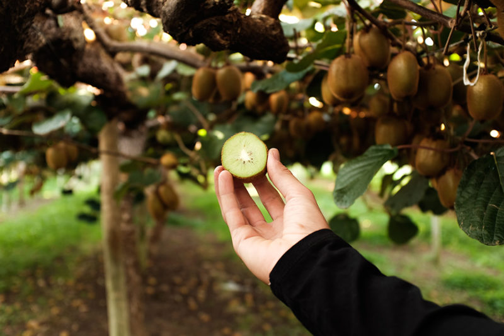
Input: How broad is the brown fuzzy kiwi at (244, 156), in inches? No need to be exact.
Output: 2 inches.
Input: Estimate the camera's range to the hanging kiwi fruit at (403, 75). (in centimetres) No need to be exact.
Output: 62 centimetres.
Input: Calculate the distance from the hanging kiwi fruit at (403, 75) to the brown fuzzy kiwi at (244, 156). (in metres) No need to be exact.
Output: 0.20 metres.
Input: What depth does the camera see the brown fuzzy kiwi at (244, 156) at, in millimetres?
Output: 638 millimetres.
